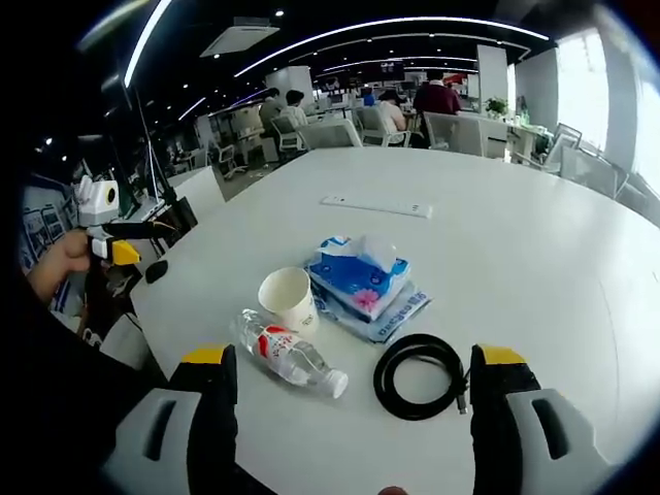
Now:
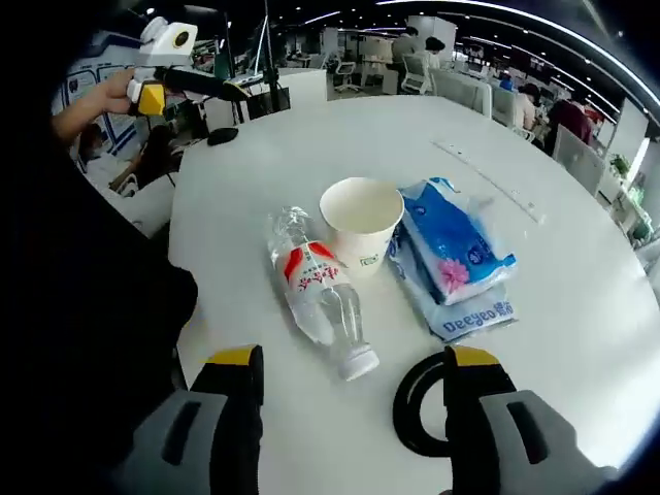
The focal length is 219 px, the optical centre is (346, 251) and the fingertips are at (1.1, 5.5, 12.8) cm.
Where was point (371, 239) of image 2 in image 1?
[300, 307]
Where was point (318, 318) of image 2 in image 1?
[295, 369]
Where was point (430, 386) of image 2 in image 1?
[393, 373]
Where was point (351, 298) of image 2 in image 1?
[308, 348]
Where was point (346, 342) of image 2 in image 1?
[320, 374]
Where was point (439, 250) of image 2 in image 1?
[350, 289]
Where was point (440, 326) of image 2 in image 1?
[377, 335]
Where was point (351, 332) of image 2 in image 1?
[319, 368]
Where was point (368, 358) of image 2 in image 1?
[338, 376]
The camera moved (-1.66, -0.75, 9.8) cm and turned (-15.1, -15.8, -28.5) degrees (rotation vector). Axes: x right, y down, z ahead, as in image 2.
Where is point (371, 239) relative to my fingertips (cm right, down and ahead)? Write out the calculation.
Same point in image 1: (300, 307)
Lens distortion: too large to triangulate
Estimated depth ≈ 18.9 cm
Right of the camera = (x - centre x) * depth / focal length = (371 - 346) * 18.9 / 219 = 2.2 cm
Down from the camera = (y - centre y) * depth / focal length = (239 - 251) * 18.9 / 219 = -1.0 cm
Offset = (right, down, depth) - fingertips = (2.2, -1.0, 18.9) - (1.1, 5.5, 12.8) = (1.1, -6.5, 6.1) cm
Is that point where the fingertips would close? no
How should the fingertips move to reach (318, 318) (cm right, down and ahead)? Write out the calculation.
Same point in image 1: (295, 369)
Lens distortion: too large to triangulate
Estimated depth ≈ 18.8 cm
Right of the camera ≈ -2.6 cm
Down from the camera ≈ 6.0 cm
Offset = (right, down, depth) - fingertips = (-2.6, 6.0, 18.8) - (1.1, 5.5, 12.8) = (-3.7, 0.5, 6.0) cm
Is that point where the fingertips would close? no
